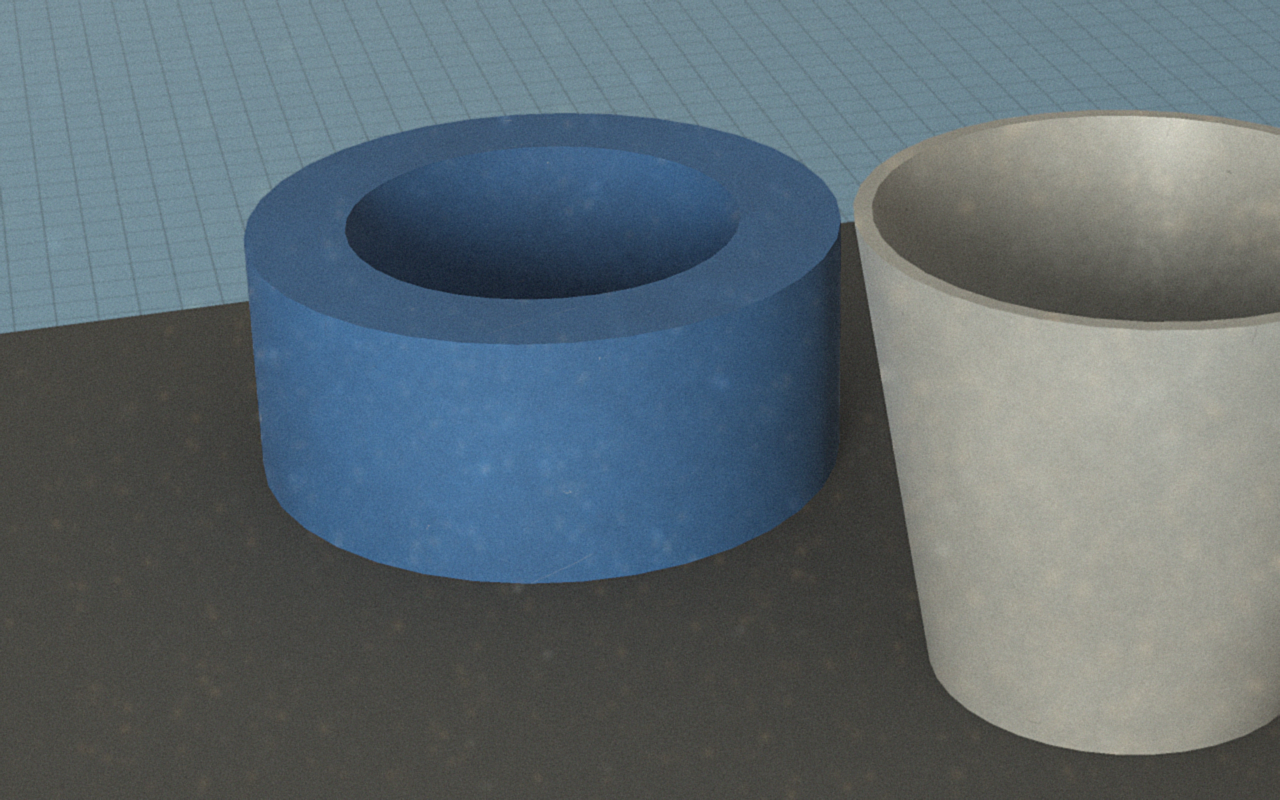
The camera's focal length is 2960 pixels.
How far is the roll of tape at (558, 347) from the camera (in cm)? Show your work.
Real size ≈ 11.1 cm
Edges: (254, 359), (839, 336)
Size in pixels = √((839 - 254)² + (359 - 336)²) = 585 px
Distance = focal length × real size / size in pixels = 2960 × 11.1 / 585 = 56.2 cm
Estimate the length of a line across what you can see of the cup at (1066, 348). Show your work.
Real size ≈ 11.1 cm
Edges: (1066, 112), (1066, 747)
Size in pixels = 747 - 112 = 635 px
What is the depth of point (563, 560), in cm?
53.8
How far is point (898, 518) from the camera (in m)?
0.56
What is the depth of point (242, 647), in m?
0.52
